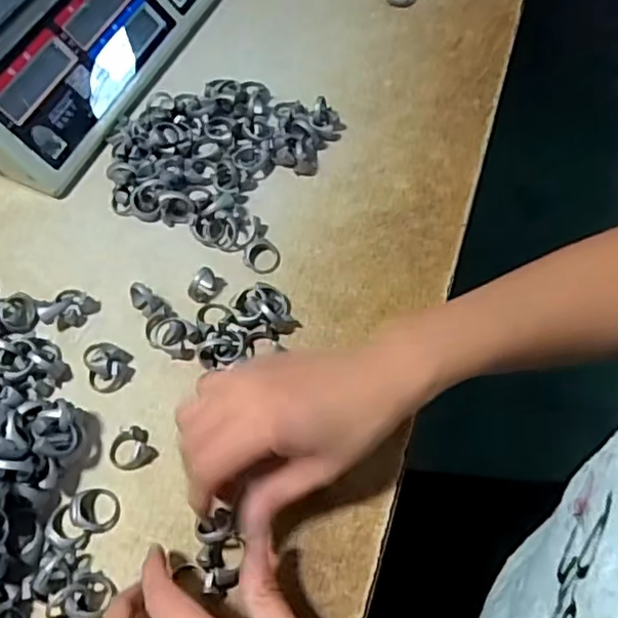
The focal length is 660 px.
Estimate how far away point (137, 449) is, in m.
0.369
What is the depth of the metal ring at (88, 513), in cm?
36.0
